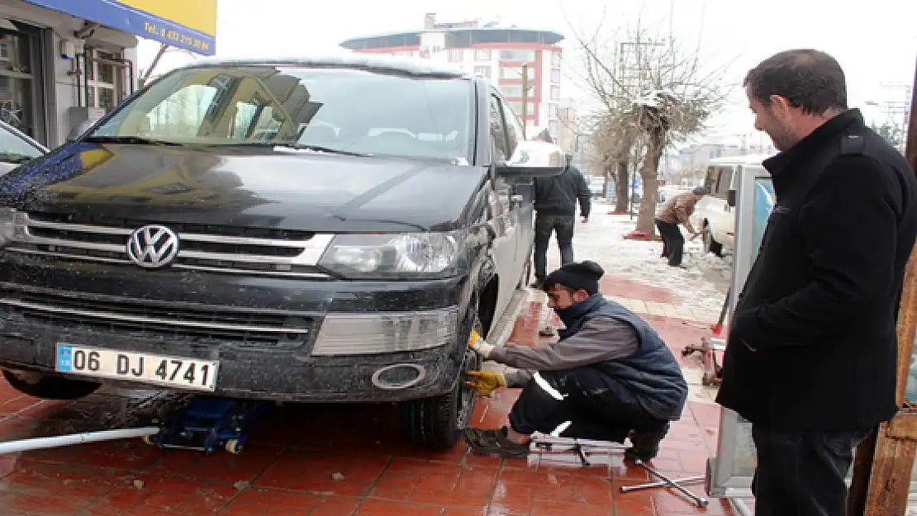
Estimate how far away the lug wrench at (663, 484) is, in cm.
338.3
